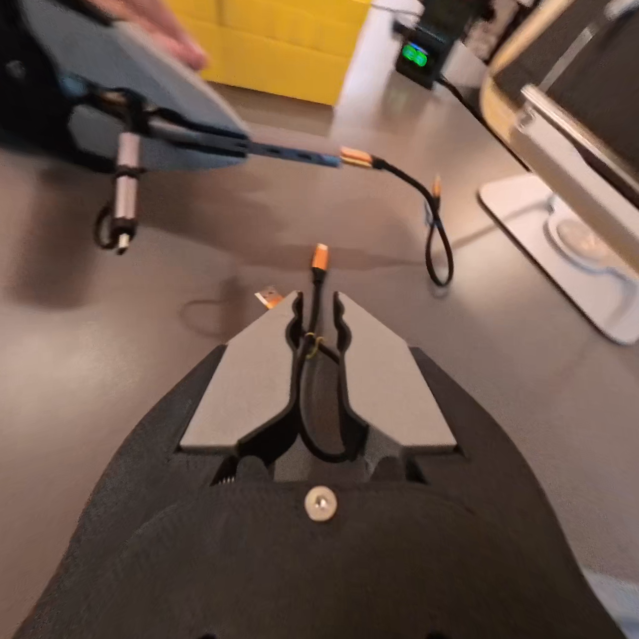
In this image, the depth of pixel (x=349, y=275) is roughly 228 millimetres.
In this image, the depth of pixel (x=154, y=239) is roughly 201 millimetres.
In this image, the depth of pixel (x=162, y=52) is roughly 128 millimetres.
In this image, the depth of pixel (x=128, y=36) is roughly 120 millimetres.
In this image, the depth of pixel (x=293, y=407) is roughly 73 millimetres.
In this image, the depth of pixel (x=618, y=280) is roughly 304 millimetres.
